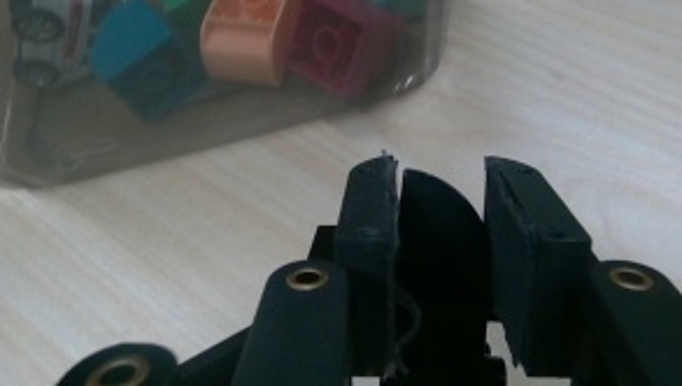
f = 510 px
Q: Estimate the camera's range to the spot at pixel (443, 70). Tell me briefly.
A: 8.2 inches from the camera.
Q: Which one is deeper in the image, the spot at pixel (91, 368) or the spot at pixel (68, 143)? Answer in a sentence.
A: It's the spot at pixel (68, 143).
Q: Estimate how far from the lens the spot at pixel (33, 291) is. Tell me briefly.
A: About 8.3 inches.
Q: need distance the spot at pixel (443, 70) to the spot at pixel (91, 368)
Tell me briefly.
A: Around 7.0 inches.
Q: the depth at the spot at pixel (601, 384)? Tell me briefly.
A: Close to 2.6 inches.
